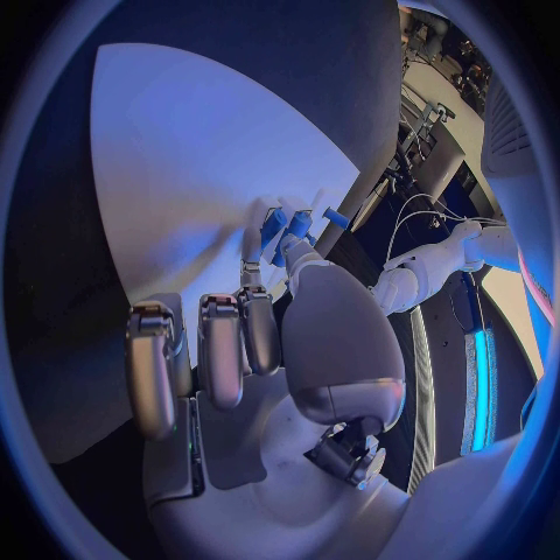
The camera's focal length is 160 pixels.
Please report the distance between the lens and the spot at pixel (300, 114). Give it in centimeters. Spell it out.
Nine centimetres
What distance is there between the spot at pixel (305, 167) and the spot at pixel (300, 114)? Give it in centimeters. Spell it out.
Five centimetres
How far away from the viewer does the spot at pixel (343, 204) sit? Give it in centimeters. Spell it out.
Thirty-seven centimetres
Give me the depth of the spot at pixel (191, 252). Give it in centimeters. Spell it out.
Eleven centimetres
